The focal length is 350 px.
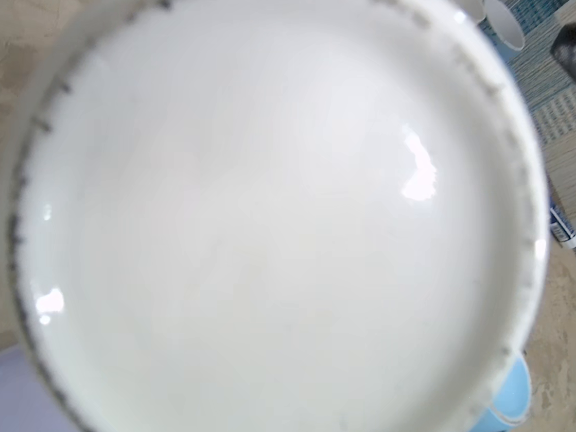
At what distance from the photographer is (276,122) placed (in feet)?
0.148

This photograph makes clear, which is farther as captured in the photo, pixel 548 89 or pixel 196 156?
pixel 548 89

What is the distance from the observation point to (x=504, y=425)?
0.222 m

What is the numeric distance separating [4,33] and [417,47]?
0.342 meters

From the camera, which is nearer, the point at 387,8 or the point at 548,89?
the point at 387,8

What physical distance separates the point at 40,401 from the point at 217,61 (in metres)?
0.235

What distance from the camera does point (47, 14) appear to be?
289 mm

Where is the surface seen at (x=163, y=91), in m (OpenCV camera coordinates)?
(-0.016, -0.014, 0.044)

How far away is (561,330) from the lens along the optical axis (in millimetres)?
484

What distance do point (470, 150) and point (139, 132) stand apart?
4.3 cm

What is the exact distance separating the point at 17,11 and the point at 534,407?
632 millimetres

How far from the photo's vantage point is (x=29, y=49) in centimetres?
27.2

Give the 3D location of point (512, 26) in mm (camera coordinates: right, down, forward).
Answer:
(309, -243, 499)

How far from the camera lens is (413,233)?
0.049 meters

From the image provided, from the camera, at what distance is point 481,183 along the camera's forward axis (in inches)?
1.89

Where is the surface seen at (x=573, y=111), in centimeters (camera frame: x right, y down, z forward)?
(50.2, -17.0, 63.4)

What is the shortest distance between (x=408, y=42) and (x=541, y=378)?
529 millimetres

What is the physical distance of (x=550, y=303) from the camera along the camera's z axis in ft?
1.623

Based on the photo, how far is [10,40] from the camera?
267 millimetres

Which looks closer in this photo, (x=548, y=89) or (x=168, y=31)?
(x=168, y=31)
